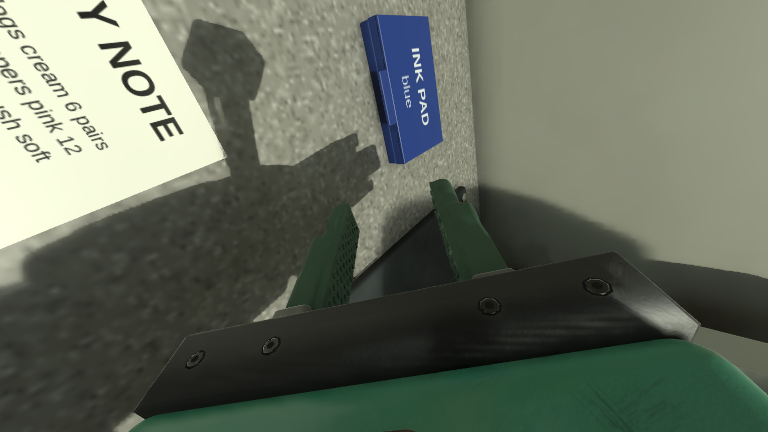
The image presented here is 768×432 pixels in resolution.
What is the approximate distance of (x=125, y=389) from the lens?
125 millimetres

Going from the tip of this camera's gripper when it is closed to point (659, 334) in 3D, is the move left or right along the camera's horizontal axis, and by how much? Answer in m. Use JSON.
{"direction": "right", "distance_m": 0.040}

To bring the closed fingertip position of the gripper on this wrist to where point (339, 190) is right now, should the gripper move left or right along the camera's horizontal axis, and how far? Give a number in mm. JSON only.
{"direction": "left", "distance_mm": 39}

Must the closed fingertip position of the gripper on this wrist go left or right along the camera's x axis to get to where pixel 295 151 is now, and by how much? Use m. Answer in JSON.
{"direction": "left", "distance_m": 0.062}

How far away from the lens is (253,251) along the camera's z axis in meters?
0.163

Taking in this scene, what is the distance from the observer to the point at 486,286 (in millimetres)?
61

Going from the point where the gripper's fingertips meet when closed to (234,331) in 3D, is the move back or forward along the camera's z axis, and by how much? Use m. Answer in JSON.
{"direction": "back", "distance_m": 0.081}

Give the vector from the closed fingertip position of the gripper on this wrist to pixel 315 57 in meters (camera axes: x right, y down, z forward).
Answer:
(-0.050, -0.100, 0.027)

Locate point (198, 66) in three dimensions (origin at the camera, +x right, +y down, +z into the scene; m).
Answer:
(-0.090, -0.072, 0.131)

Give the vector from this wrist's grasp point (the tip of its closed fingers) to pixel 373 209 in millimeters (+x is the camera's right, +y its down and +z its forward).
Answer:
(-14, -1, 89)

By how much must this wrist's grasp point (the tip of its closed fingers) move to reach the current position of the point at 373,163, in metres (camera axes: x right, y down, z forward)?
(-0.014, -0.041, 0.082)

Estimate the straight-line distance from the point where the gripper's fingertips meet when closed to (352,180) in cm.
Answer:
7.6

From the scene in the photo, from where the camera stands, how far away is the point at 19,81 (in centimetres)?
9.3

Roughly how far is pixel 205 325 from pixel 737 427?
184mm

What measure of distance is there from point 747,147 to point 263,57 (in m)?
0.409

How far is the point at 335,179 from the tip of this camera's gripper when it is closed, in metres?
0.070

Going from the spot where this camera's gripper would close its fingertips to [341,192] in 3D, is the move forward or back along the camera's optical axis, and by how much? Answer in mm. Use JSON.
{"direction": "forward", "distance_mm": 58}

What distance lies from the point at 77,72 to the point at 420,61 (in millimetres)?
215

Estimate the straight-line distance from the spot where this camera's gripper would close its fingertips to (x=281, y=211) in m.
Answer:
0.074

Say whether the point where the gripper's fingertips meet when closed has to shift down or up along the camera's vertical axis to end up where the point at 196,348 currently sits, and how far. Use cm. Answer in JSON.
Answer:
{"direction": "down", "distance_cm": 3.9}
